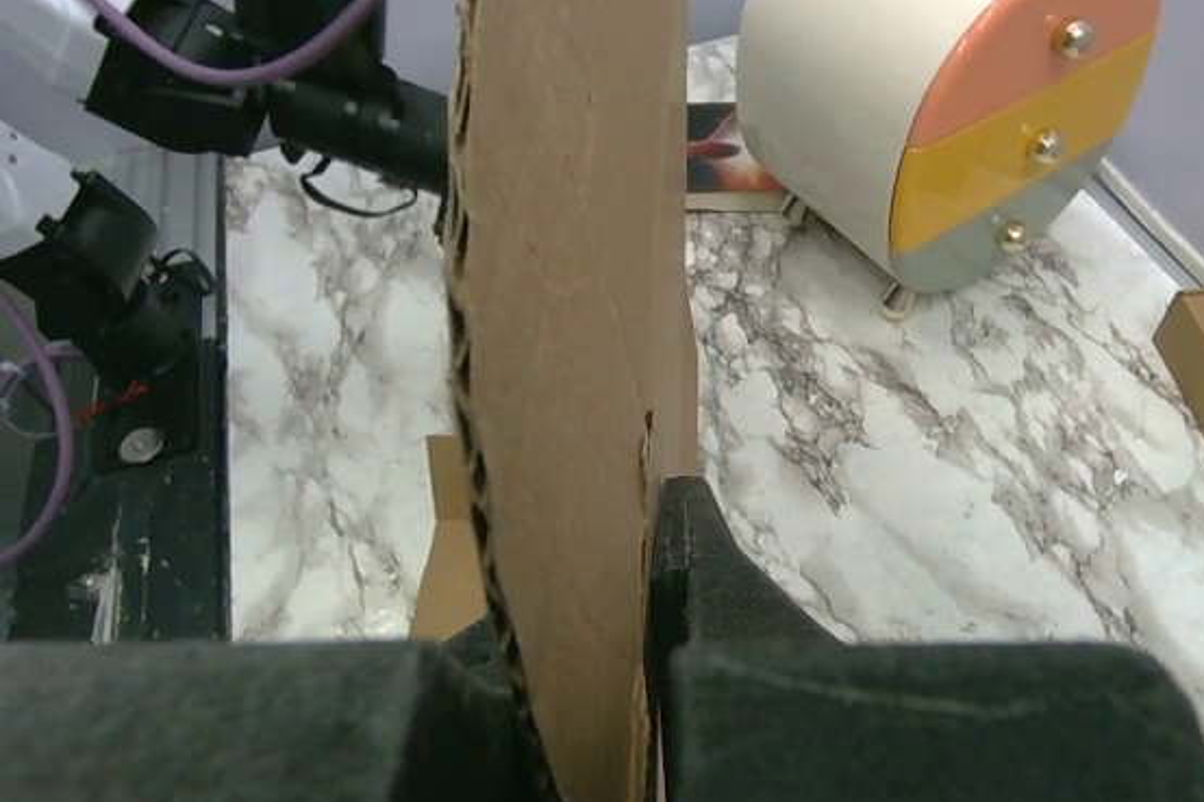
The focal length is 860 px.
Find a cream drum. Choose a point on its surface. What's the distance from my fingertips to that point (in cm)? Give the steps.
Where the fingertips would meet: pixel (660, 489), depth ≈ 14.9 cm
Cream drum: pixel (935, 77), depth ≈ 46.5 cm
Ahead = object depth - fingertip depth = 46.5 - 14.9 = 31.6 cm
Right of the fingertips ≈ 13.5 cm
Down from the fingertips ≈ -18.6 cm
Distance = sqrt(ahead^2 + right^2 + down^2) = sqrt(31.6^2 + 13.5^2 + (-18.6)^2) = 39.1 cm
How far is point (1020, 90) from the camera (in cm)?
50.3
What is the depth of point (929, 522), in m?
0.54
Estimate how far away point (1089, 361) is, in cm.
60.8
